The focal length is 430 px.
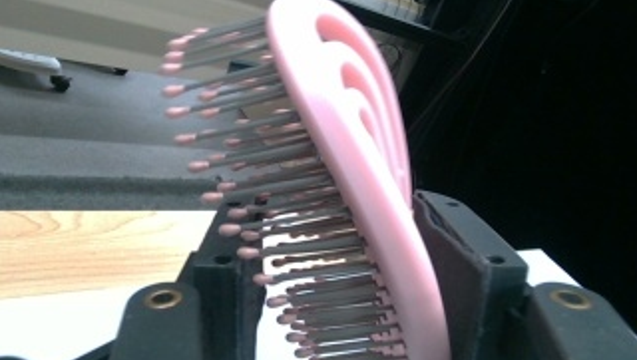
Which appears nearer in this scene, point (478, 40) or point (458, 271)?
point (458, 271)

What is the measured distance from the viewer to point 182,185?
1.426m

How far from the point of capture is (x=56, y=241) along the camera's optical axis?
0.284m

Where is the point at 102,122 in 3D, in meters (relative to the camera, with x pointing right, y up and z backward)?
(-0.789, 0.211, -1.541)

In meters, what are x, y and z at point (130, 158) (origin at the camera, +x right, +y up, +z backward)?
(-0.639, 0.074, -1.432)

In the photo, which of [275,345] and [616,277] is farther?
[616,277]

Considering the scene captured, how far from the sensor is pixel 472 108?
1396mm

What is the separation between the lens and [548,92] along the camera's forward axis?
4.362 ft

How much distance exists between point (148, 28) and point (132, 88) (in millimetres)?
736

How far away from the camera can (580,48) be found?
4.103 feet

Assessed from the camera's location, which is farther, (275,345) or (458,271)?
(275,345)

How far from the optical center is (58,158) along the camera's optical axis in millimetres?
1288

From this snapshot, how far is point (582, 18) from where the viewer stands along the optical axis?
1.254 m

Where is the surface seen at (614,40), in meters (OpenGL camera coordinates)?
(0.758, 0.357, -1.172)

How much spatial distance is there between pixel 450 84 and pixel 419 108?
0.432 ft

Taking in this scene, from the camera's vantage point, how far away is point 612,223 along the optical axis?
44.80 inches

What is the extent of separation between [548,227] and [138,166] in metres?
1.296

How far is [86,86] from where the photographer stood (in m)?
1.704

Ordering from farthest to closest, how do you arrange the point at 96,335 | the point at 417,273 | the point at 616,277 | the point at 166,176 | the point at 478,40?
the point at 166,176
the point at 478,40
the point at 616,277
the point at 96,335
the point at 417,273

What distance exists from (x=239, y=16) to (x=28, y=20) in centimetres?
55.0

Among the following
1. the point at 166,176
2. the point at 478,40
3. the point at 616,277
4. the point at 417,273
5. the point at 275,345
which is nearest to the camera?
the point at 417,273

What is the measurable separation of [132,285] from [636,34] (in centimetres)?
131.0

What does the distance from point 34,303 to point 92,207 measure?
1.080 metres
